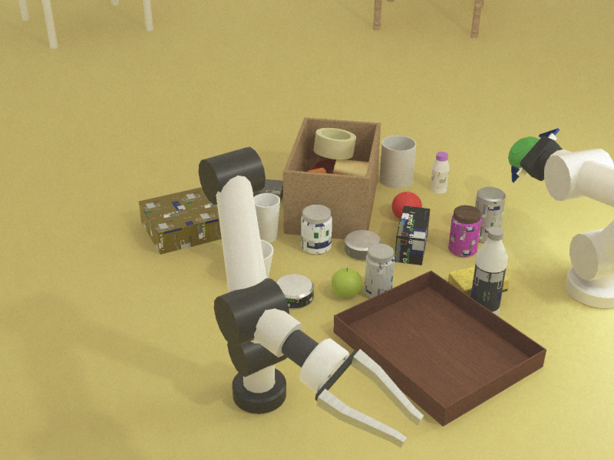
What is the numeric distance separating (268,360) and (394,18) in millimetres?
2240

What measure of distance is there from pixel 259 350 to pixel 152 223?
60.4 cm

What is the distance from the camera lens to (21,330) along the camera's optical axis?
1.65 m

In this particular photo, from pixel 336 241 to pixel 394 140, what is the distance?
0.39 metres

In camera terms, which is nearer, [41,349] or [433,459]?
[433,459]

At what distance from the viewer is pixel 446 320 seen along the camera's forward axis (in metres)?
1.68

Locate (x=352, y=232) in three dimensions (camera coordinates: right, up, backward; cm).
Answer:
(10.7, -0.6, -190.0)

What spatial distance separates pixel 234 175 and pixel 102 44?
199.7 cm

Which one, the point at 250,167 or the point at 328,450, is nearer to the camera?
the point at 250,167

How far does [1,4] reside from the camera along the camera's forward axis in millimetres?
3466

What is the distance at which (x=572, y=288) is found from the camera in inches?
68.44

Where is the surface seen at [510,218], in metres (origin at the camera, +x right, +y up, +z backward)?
(0.507, 0.028, -2.020)

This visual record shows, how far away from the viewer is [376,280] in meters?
1.71

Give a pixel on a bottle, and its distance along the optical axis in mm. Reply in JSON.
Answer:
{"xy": [490, 271], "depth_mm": 1628}

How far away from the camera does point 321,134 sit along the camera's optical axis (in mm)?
2028

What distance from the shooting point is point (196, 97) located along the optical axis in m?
2.64

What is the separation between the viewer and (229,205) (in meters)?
1.24

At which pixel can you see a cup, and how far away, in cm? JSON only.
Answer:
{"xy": [267, 215], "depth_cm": 187.6}

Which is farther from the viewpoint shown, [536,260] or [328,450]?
[536,260]
